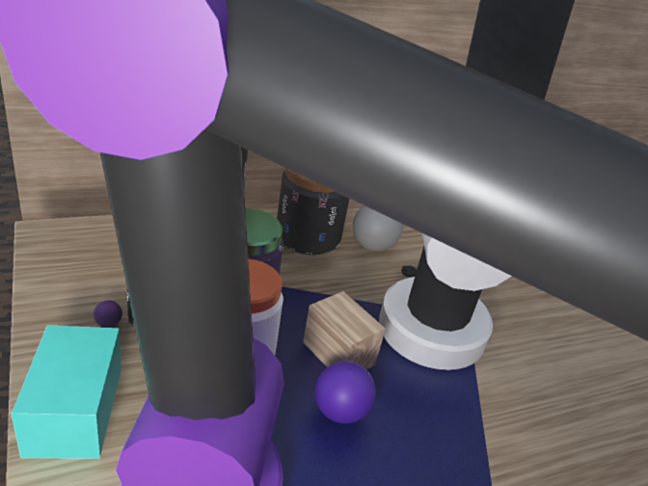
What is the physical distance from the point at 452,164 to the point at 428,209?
0.022 meters

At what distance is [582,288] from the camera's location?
23.6cm

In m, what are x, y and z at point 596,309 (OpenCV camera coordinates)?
(0.109, 0.026, 0.244)

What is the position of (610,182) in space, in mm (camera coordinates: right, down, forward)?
(105, -22, 222)

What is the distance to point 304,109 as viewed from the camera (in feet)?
0.798

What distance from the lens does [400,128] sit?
23.4cm

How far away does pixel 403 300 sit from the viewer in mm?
689

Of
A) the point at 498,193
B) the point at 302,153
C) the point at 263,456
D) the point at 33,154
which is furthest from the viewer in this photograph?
the point at 33,154

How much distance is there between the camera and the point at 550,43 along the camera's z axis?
486 millimetres

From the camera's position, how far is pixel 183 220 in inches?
12.23

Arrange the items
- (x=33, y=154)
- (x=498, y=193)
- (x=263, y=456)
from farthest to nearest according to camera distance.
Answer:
(x=33, y=154), (x=263, y=456), (x=498, y=193)

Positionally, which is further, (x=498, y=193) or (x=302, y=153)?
(x=302, y=153)

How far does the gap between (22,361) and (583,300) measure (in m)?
0.526

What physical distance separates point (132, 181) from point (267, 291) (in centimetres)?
24.1

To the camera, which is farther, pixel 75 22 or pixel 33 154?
pixel 33 154

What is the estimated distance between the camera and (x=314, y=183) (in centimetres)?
73.1

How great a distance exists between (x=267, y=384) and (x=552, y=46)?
34.5 cm

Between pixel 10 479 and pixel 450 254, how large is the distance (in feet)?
1.366

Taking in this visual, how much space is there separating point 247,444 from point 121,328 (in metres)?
0.290

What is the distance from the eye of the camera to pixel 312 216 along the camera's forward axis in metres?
0.753

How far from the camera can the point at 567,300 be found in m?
0.251

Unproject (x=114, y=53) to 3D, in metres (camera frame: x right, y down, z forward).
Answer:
(-0.084, -0.076, 0.248)

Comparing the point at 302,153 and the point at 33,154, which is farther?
the point at 33,154
